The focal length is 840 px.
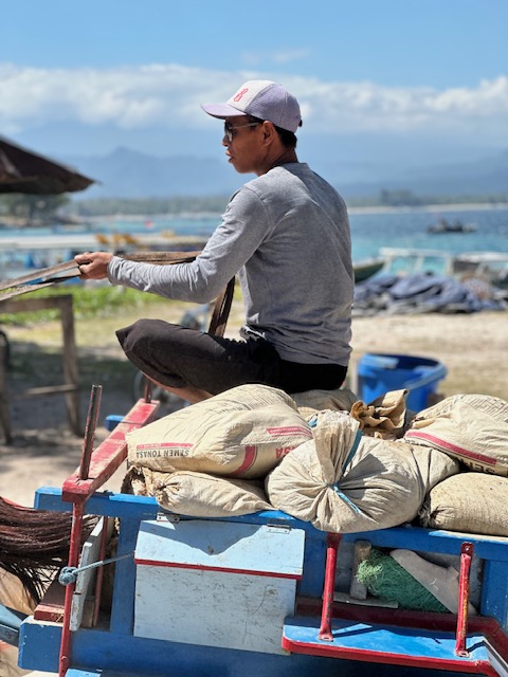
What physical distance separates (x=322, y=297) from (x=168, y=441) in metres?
0.96

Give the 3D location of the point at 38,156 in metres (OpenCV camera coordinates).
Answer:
(-2.22, -1.88, 8.65)

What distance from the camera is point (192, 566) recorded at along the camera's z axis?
2227mm

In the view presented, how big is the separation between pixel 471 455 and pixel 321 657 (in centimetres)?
73

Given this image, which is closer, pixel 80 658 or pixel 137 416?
pixel 80 658

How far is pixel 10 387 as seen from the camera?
9.63m

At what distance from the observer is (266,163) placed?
3.19 metres

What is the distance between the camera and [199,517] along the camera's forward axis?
230 centimetres

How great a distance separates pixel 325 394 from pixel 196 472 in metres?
0.89

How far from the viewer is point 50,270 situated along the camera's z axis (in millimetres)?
2975

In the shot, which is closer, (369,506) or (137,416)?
(369,506)

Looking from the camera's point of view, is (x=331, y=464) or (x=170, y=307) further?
(x=170, y=307)

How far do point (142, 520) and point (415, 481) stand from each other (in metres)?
0.76

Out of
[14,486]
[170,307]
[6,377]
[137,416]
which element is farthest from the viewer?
[170,307]

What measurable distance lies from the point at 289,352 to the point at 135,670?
1277mm

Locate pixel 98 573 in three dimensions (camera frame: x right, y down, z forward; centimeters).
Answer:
(-46, 69, 247)

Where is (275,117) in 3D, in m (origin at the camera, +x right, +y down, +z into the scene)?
(0.08, -0.81, 3.09)

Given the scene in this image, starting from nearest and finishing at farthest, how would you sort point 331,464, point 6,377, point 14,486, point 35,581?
point 331,464
point 35,581
point 14,486
point 6,377

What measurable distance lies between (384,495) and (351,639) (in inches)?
15.0

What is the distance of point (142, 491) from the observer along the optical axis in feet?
8.34

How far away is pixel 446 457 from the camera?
250 cm

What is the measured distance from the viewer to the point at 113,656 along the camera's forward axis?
7.80ft

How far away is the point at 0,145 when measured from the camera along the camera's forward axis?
8.35 meters
